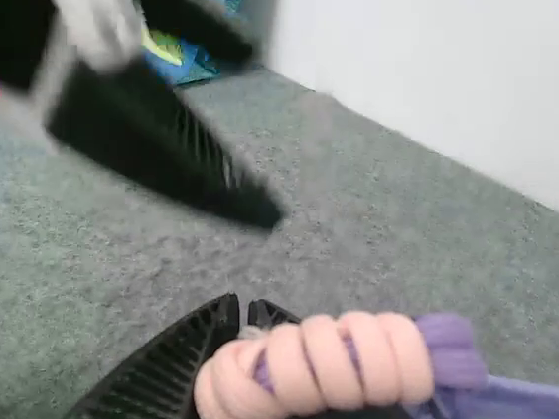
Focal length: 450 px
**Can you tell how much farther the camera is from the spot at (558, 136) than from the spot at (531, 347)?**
Around 109 millimeters

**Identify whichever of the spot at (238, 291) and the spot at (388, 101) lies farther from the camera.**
The spot at (388, 101)

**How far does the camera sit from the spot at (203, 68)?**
Around 584 millimeters

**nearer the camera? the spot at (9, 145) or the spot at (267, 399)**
The spot at (267, 399)

